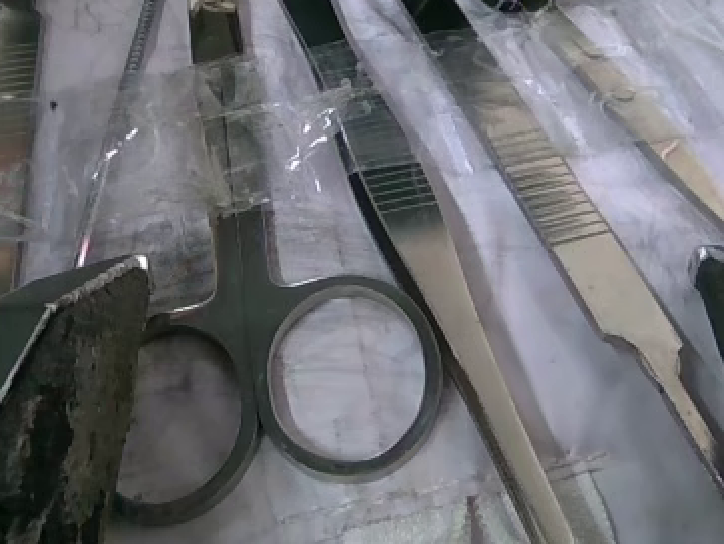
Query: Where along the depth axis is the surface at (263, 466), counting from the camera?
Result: 3.7in
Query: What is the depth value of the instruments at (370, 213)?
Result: 4.5in
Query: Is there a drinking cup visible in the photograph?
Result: No, there is no drinking cup visible in the photograph.
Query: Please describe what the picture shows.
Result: The picture shows a close view of several metal instruments, including one with two round finger loops and others with ridged grips, lying on a pale surface beneath strips of clear plastic, with dark gripper parts at the edges.
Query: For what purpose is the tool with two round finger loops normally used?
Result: It is normally used for cutting material, as its paired finger loops are those of a pair of scissors.
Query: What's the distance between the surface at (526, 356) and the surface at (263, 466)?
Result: 1.4in
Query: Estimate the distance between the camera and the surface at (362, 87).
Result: 5.1in
